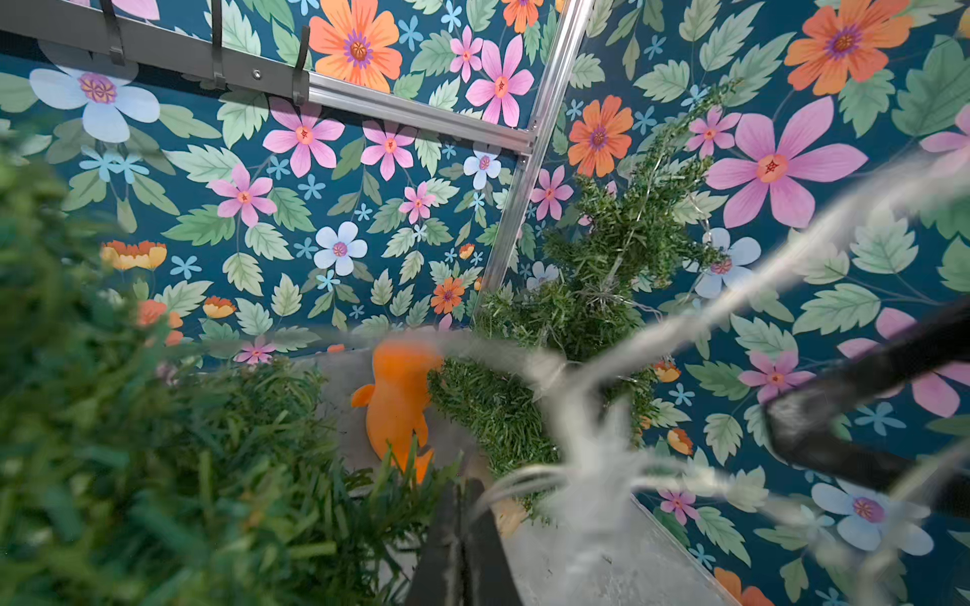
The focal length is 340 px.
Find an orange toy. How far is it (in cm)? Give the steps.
Location: (395, 400)
Edge pixels: (353, 394), (425, 408)
Size in pixels = √((425 - 353)² + (408 - 394)²) = 73 px
Physical size ≈ 10.4 cm
Depth = focal length × physical size / size in pixels = 340 × 10.4 / 73 = 48.4 cm
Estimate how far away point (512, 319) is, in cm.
32.0
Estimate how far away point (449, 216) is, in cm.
63.9
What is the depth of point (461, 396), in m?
0.31
